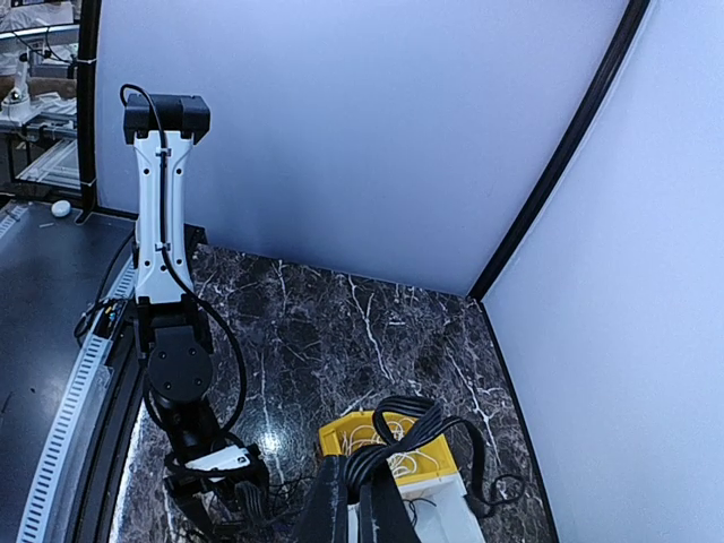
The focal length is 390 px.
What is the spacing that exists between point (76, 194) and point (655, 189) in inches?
49.02

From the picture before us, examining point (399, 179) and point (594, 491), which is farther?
point (399, 179)

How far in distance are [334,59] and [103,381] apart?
2.203 feet

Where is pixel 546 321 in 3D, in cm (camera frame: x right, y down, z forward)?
(41.6, 10.5, 74.9)

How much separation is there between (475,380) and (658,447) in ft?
1.328

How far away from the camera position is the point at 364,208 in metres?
0.848

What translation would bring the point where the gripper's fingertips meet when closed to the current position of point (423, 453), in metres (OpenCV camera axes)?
(0.111, 0.227, 0.454)

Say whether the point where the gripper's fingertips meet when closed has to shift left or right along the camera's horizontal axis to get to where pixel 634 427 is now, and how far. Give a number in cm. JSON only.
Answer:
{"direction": "right", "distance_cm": 45.4}

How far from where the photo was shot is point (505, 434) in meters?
0.673

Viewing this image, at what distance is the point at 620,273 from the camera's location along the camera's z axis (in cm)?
57.8

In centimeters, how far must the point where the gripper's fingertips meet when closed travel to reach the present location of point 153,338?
33.6

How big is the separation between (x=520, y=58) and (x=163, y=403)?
0.800 meters

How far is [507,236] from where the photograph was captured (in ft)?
2.988

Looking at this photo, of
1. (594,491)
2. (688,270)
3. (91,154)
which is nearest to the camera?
(688,270)

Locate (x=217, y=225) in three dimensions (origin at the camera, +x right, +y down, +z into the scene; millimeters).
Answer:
(-306, -107, 850)

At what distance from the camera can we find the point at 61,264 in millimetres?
630

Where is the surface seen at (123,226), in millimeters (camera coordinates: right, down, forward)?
(-514, -103, 769)

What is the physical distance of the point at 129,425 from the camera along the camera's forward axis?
0.474 m

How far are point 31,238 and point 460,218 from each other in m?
0.985

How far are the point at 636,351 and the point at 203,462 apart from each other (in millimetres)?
642

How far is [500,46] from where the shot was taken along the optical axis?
618 millimetres

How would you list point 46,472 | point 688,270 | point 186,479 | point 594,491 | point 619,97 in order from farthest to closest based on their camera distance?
1. point 619,97
2. point 594,491
3. point 688,270
4. point 46,472
5. point 186,479

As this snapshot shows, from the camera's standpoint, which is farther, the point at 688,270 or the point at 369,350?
the point at 369,350

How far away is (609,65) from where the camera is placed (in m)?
0.607

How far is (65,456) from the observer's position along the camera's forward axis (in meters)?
0.396

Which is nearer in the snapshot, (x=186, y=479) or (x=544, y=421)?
(x=186, y=479)

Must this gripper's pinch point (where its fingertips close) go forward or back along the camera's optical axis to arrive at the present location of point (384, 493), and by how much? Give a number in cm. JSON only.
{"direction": "back", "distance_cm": 2.2}
